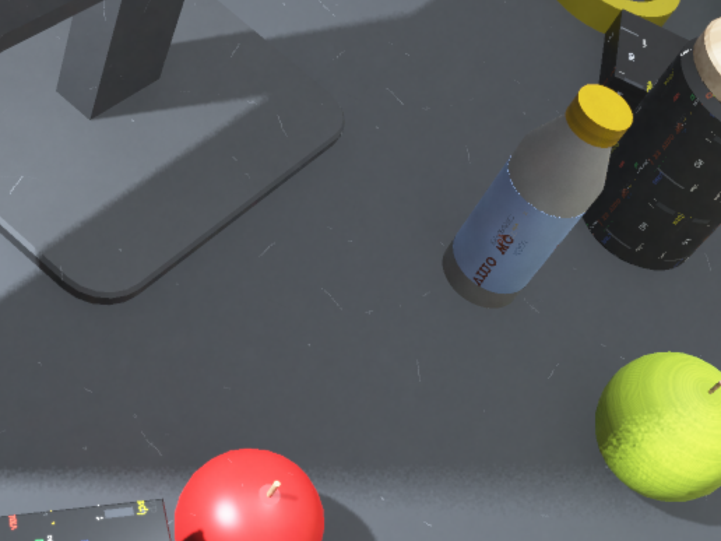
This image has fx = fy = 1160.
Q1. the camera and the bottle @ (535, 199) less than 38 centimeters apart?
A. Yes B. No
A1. B

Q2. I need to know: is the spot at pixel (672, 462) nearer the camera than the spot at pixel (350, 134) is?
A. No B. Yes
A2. B

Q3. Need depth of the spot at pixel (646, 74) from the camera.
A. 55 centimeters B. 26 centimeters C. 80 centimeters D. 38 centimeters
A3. C

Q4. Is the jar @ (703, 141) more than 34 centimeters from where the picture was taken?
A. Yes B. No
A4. A

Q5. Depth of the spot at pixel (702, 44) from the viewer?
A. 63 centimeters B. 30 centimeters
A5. A

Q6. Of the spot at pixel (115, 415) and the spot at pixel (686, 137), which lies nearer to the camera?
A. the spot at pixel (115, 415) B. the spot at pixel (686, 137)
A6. A

